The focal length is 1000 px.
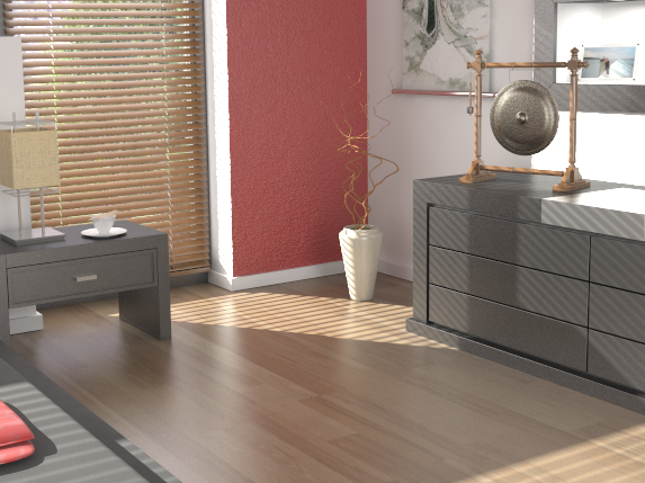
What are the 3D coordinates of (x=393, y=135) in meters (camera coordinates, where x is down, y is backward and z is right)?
(-0.51, -4.87, 0.34)

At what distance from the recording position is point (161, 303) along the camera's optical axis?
3.88m

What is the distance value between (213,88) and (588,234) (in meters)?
2.03

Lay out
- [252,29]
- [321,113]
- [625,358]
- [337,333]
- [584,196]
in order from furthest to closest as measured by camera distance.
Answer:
[321,113], [252,29], [337,333], [584,196], [625,358]

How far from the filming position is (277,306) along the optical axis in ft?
14.5

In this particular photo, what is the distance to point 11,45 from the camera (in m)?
3.82

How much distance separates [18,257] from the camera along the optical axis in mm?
3516

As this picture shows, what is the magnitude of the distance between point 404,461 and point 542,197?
1.11m

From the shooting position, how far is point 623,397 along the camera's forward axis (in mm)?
3218

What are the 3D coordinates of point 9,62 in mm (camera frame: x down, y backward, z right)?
(-706, -3822, -1235)

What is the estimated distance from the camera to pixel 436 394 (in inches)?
131

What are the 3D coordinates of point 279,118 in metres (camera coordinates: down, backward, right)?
(-0.58, -4.71, -0.20)

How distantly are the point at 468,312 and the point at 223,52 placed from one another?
1.68m

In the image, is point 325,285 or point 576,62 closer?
point 576,62

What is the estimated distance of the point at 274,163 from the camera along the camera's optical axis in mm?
4734

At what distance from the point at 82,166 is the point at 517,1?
6.49 feet

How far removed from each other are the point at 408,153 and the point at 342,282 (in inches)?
27.2

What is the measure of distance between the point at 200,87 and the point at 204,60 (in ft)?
0.44

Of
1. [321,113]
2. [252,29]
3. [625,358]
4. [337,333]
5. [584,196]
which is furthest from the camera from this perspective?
[321,113]

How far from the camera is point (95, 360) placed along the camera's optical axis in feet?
12.0

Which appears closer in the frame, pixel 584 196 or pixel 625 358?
pixel 625 358

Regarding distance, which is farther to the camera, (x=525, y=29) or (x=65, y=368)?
(x=525, y=29)

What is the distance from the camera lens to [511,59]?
13.7ft
